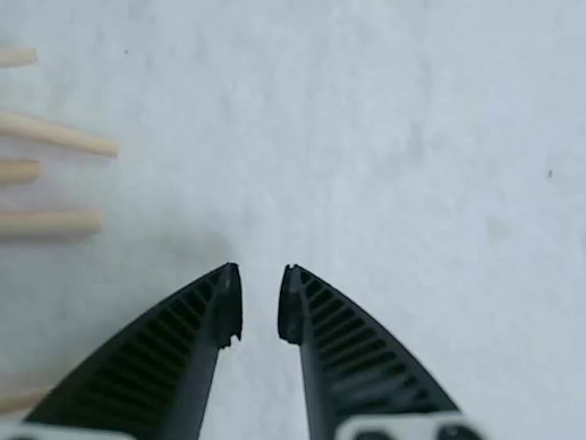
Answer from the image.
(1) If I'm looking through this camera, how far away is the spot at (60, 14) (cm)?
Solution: Its depth is about 14.6 cm.
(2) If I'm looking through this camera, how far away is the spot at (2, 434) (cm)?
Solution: Close to 7.7 cm.
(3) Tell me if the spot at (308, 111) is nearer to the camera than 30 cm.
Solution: yes
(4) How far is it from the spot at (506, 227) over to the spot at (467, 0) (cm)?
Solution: Looks like 9.0 cm.
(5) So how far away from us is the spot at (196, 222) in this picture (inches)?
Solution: 6.3 in, roughly.
